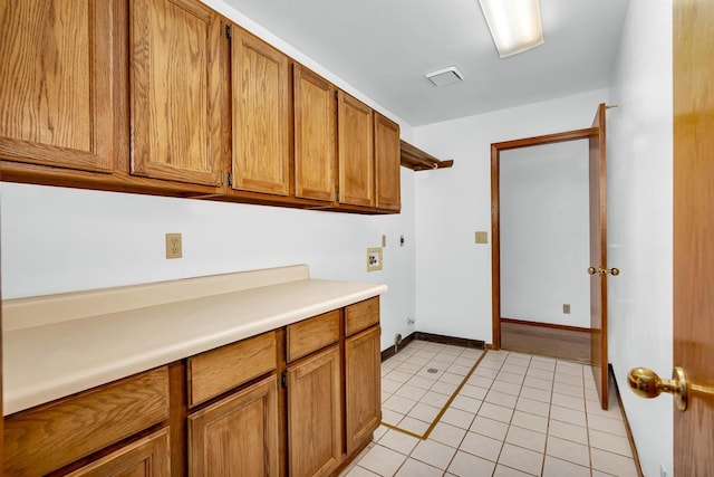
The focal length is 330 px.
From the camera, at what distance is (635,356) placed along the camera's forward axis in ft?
5.53

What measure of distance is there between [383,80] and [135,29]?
1.91 meters

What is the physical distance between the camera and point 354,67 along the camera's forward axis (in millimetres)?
2500

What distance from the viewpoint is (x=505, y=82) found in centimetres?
270

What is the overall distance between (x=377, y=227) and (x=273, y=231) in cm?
123

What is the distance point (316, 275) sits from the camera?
2.39m

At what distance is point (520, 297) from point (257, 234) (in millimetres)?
3619

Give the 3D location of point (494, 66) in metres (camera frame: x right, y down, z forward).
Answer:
(1.01, -1.26, 2.45)

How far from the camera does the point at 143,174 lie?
1180 mm

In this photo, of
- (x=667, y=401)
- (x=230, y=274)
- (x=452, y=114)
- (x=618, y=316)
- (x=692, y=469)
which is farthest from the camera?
(x=452, y=114)

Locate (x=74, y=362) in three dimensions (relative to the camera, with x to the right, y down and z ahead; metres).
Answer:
(-0.70, 0.31, 0.83)

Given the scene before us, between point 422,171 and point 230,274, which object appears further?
point 422,171

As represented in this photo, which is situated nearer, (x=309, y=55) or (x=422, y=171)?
(x=309, y=55)

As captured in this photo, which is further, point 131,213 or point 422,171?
point 422,171

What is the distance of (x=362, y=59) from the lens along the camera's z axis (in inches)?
93.7

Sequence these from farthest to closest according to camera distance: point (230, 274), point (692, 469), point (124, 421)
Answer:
point (230, 274) > point (124, 421) > point (692, 469)

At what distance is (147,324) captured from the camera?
45.6 inches

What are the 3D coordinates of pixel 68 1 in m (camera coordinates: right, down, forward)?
(-0.86, -0.71, 1.00)

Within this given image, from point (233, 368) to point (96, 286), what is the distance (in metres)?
0.68

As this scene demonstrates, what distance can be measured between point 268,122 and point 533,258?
378 centimetres

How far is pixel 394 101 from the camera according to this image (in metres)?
3.10

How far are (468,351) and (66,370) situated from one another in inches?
128

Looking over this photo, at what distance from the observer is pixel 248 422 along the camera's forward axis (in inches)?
47.0
